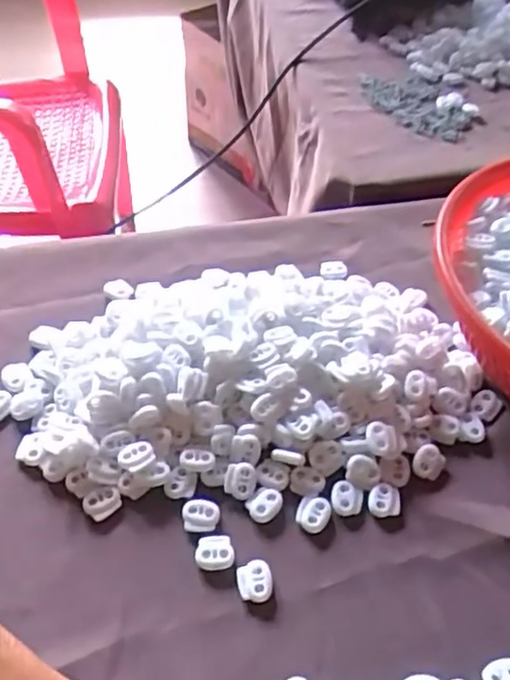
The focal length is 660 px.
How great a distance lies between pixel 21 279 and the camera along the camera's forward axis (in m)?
0.526

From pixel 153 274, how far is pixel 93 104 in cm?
66.9

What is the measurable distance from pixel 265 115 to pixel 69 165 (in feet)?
1.015

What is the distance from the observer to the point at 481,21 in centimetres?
72.5

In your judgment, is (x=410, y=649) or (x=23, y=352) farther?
(x=23, y=352)

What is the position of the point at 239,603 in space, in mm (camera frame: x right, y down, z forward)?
(-8, 147, 375)

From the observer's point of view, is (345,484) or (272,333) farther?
(272,333)

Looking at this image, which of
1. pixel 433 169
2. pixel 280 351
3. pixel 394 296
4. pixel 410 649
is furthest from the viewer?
pixel 433 169

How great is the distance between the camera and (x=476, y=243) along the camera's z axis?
445mm

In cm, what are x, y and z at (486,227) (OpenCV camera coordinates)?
(16.2, -7.9, 45.4)

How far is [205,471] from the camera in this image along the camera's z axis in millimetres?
418

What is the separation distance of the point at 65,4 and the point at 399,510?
1.152 m

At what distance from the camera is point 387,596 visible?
37.8cm

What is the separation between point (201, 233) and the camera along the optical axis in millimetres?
557

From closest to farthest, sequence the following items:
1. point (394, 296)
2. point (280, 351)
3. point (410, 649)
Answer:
point (410, 649), point (280, 351), point (394, 296)

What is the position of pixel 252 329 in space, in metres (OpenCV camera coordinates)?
(-0.002, -0.007, 0.461)

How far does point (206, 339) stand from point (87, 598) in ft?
0.573

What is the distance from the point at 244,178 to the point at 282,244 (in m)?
0.870

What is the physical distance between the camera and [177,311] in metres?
0.472

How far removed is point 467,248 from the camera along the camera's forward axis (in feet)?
1.461

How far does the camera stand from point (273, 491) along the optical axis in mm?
413

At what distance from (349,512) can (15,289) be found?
30.8cm

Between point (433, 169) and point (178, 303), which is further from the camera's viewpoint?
point (433, 169)
